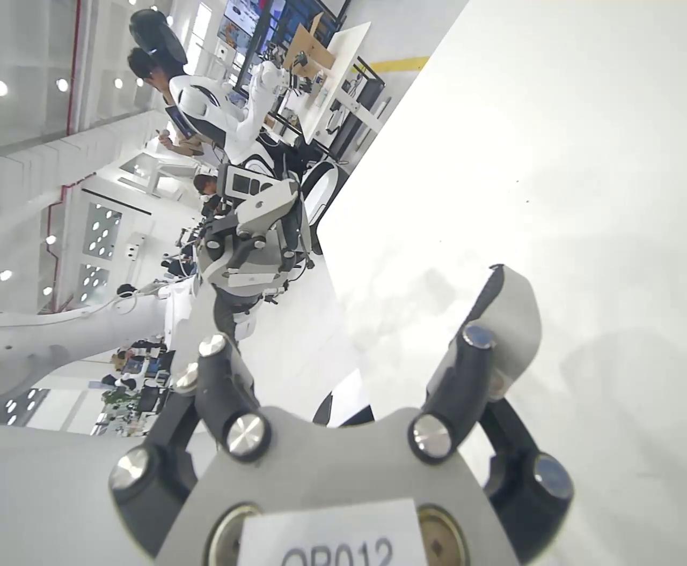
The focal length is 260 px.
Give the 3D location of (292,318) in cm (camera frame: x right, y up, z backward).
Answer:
(-49.9, -44.3, -220.7)

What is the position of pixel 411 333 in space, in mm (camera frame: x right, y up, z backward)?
(74, -74, -281)

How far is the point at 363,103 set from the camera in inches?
85.40

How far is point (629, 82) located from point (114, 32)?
249.21 inches

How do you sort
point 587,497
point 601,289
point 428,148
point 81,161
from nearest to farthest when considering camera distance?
point 587,497
point 601,289
point 428,148
point 81,161

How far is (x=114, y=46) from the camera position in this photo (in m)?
3.761

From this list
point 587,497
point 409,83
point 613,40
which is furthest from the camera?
point 409,83

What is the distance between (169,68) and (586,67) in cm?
179.7

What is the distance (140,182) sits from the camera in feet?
14.296

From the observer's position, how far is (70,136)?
11.793 feet

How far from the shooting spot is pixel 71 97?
3544 mm

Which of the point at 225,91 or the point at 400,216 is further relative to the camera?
the point at 225,91

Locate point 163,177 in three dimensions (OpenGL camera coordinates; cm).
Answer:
(-350.0, 175.4, -450.5)

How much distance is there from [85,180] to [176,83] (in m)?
4.502

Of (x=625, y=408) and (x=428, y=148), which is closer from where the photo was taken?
(x=625, y=408)

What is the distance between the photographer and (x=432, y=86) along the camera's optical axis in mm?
411

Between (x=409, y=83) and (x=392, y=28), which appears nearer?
(x=409, y=83)

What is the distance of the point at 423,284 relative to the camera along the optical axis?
292mm

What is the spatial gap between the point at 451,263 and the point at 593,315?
0.123 metres

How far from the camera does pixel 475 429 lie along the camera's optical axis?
0.200m

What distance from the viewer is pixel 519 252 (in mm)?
219

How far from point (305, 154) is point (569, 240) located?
2.827 metres

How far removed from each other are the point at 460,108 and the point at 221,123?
146.5 centimetres
